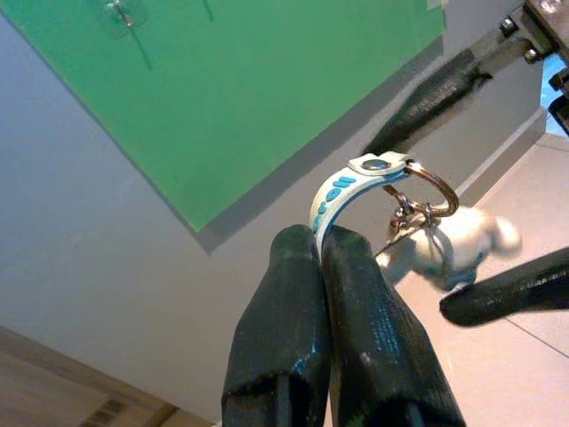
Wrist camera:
When you look at this picture and think about how far things are from the camera, which would you say is nearer, the spot at pixel (28, 146) or the spot at pixel (128, 226)?
Answer: the spot at pixel (28, 146)
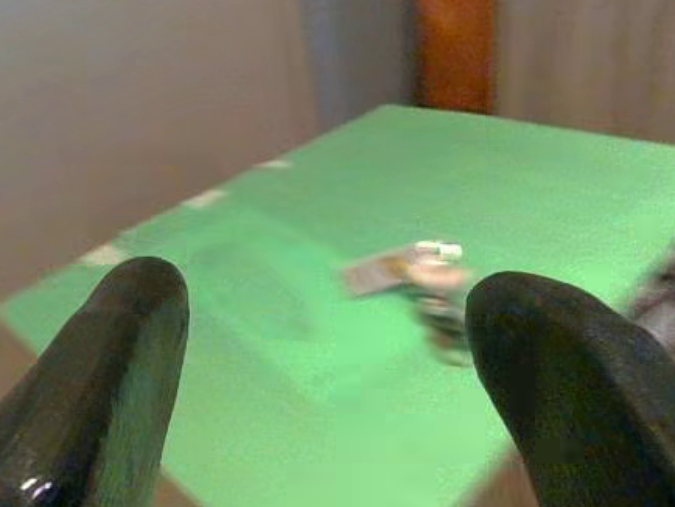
When you look at this picture and think about how far things are from the camera, which would you say is nearer, the spot at pixel (389, 142) or the spot at pixel (389, 342)?
Answer: the spot at pixel (389, 342)
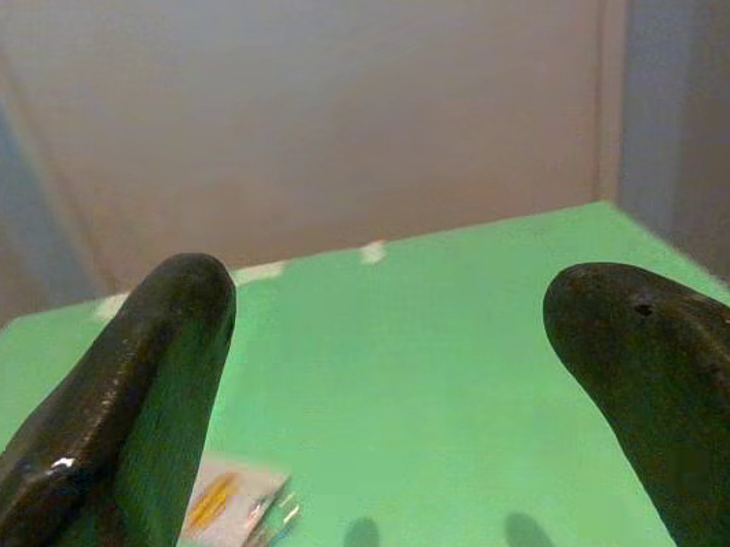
When you look at this picture and think about how far things are from the camera, which would you say is nearer, the spot at pixel (682, 204) or the spot at pixel (454, 51)?
Answer: the spot at pixel (454, 51)
